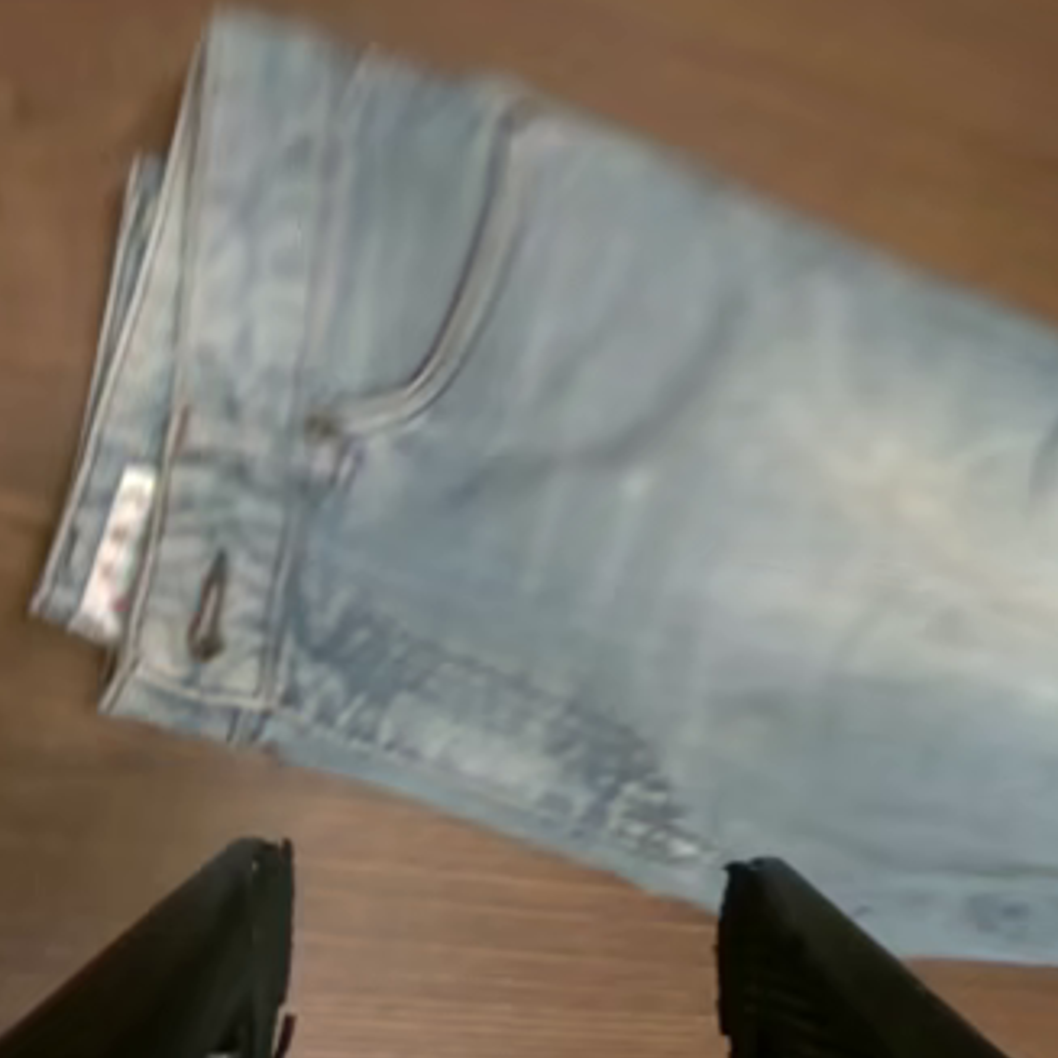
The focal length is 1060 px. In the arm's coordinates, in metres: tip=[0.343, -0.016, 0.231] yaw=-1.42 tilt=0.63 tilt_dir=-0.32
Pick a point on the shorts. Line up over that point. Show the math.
Shorts: at (616, 522)
Spot straight below the gripper: (262, 703)
Error right in the image ≈ 0.118 m
Error up in the image ≈ 0.061 m
Image right, in the arm's axes = (cos(yaw), sin(yaw)) = (cos(-1.42), sin(-1.42)) = (0.150, -0.989)
Image up, in the arm's axes = (-sin(yaw), cos(yaw)) = (0.989, 0.150)
Move = error right · image right + error up · image up = 0.118 · (0.150, -0.989) + 0.061 · (0.989, 0.150) = (0.078, -0.108) m
Target = tip + move = (0.343, -0.016) + (0.078, -0.108) = (0.421, -0.124) m
Distance to move = √(0.078² + (-0.108)²) = 0.133 m
Lined up before the move (within 0.02 m)? 0.133 ≥ 0.02, so no
